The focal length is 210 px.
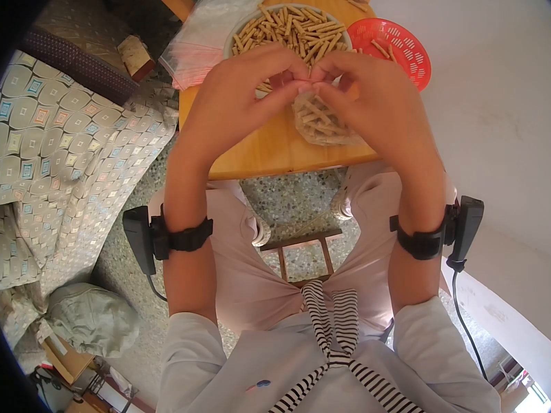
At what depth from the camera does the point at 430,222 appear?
0.160 metres

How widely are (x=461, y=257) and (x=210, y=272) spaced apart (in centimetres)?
30.9

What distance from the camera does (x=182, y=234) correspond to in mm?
202

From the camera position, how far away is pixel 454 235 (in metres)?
0.162

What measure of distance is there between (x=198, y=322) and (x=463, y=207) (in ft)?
1.067

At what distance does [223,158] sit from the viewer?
35.8 cm

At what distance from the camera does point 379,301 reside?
31.5 cm

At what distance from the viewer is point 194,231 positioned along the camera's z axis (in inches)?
8.18

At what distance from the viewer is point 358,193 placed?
1.184 ft

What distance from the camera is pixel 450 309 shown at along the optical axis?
0.845m

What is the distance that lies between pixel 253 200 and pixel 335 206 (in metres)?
0.312

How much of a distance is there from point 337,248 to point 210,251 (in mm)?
649

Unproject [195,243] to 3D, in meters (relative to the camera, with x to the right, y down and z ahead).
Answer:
(-0.086, 0.039, 0.213)

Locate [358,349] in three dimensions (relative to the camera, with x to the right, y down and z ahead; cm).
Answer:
(10.4, 19.2, 21.9)

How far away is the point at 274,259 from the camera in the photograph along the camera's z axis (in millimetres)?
838

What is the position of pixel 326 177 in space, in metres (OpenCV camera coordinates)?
(0.187, -0.109, 0.767)
